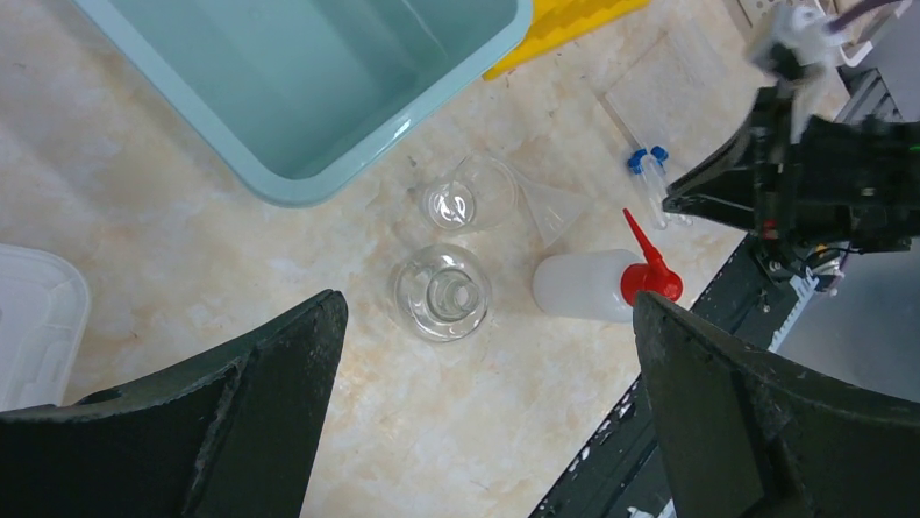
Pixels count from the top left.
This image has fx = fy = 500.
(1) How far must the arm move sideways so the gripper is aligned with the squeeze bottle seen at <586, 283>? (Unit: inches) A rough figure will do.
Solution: 3 inches to the right
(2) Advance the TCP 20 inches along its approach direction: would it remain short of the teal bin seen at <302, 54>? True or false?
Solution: false
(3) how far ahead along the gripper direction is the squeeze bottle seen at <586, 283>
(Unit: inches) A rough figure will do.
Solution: 6 inches
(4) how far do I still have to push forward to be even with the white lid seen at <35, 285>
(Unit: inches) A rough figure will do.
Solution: 4 inches
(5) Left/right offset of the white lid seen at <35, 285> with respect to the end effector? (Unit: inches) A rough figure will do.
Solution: 11 inches to the left
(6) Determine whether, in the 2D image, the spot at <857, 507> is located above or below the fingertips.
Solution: below
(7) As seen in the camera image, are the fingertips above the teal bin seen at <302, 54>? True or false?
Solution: false
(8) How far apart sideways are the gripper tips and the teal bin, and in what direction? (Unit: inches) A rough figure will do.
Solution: 6 inches to the left
